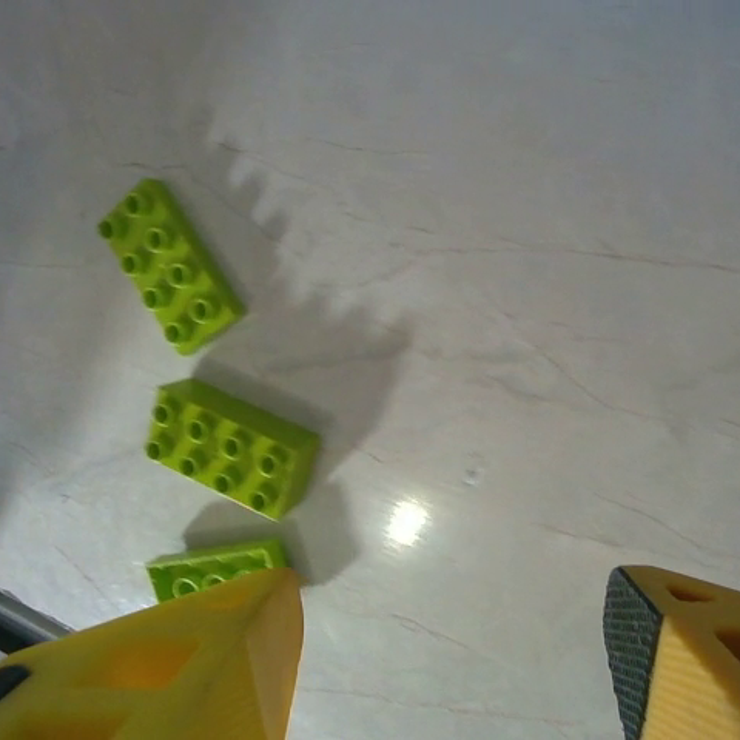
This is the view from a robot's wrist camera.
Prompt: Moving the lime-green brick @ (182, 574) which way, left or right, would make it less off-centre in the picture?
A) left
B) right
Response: B

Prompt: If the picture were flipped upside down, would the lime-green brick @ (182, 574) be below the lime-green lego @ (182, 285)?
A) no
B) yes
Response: A

